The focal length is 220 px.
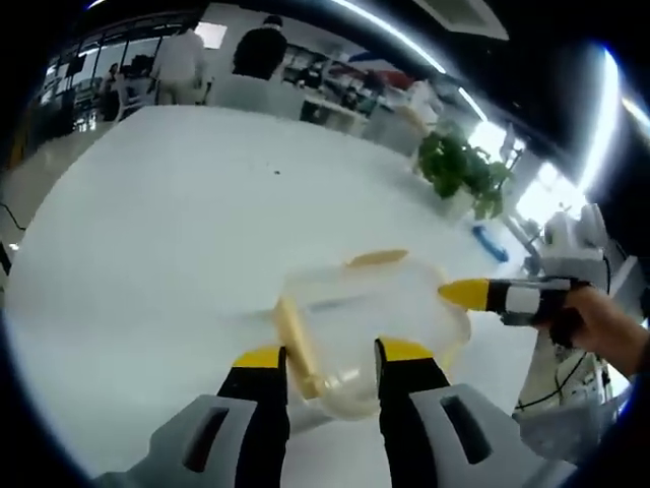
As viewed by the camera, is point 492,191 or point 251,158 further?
point 492,191

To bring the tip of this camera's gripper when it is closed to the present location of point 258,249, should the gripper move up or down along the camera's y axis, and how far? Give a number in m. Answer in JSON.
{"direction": "up", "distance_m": 0.044}

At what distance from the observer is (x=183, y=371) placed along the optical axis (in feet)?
0.380

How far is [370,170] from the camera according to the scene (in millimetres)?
650

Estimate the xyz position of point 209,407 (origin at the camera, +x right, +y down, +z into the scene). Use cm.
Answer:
(-4.0, 5.3, 4.6)

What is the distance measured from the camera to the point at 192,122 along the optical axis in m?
0.472

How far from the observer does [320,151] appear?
0.600 meters

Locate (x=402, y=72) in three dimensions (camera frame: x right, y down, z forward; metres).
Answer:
(1.855, -4.420, 4.033)

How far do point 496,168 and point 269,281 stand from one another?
75.8cm

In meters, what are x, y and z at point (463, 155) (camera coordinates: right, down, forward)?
(0.397, -0.265, 0.516)

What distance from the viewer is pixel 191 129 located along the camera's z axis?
0.428 meters

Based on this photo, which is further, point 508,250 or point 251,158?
point 508,250

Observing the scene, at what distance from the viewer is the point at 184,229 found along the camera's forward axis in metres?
0.214

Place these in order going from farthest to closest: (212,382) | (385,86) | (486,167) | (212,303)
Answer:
(385,86) → (486,167) → (212,303) → (212,382)

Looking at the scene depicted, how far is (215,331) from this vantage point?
154 mm

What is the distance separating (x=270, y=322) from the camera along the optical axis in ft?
0.601

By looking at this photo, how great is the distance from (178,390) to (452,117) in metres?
6.561

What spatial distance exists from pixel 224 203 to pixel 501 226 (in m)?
1.629

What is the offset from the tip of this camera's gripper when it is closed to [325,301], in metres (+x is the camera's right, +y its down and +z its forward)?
(-0.003, 0.011, 0.099)

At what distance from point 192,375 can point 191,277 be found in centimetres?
9.7

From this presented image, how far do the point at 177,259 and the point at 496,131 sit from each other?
619.3 centimetres

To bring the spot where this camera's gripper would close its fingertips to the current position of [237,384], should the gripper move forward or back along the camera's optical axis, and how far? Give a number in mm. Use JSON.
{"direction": "back", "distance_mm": 61}

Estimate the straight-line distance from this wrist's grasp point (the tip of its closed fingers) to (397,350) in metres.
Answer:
0.048

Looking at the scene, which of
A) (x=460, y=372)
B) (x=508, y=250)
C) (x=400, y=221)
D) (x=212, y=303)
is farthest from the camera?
(x=508, y=250)

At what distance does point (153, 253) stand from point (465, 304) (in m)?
0.316

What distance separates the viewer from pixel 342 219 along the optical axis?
35.9 centimetres

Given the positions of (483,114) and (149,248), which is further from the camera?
(483,114)
